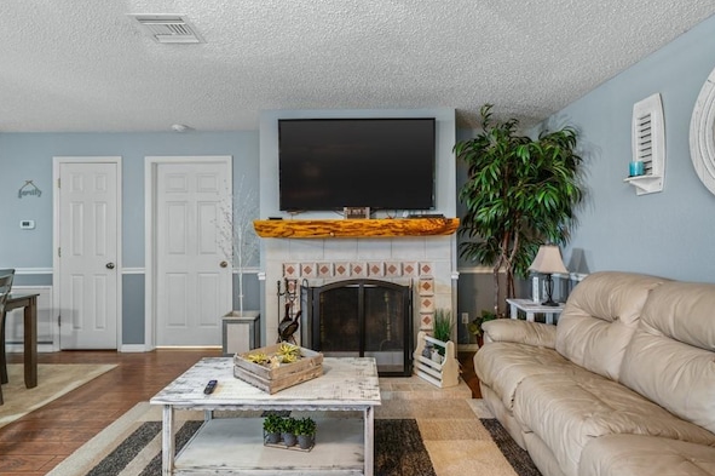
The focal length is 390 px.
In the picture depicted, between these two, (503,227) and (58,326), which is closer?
(503,227)

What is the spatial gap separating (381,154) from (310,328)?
1.66m

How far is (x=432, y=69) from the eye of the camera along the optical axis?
8.96ft

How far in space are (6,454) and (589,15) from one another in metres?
3.93

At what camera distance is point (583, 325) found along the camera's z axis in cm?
233

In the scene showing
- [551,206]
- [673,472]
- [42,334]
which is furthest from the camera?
[42,334]

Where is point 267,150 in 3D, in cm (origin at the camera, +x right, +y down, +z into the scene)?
(-82, -80, 361)

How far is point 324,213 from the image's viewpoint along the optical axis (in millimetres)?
3617

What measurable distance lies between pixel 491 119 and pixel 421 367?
2.46m

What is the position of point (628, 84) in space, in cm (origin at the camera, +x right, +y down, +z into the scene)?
(186, -105, 268)

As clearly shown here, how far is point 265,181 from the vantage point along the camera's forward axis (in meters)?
3.62

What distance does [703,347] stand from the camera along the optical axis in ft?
5.30

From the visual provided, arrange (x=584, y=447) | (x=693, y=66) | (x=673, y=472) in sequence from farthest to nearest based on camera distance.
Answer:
1. (x=693, y=66)
2. (x=584, y=447)
3. (x=673, y=472)

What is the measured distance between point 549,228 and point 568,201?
28 centimetres

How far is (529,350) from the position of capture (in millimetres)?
2433

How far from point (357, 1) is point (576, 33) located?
1282mm

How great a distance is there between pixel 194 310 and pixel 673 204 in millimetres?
4331

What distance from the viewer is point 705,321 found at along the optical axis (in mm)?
1605

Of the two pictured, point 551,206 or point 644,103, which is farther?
point 551,206

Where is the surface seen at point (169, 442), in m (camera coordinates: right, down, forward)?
(-0.88, 0.96, 1.82)

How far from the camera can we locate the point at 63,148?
4.33 metres

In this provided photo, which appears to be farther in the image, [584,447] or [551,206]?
[551,206]

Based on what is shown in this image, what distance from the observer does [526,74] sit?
2796mm
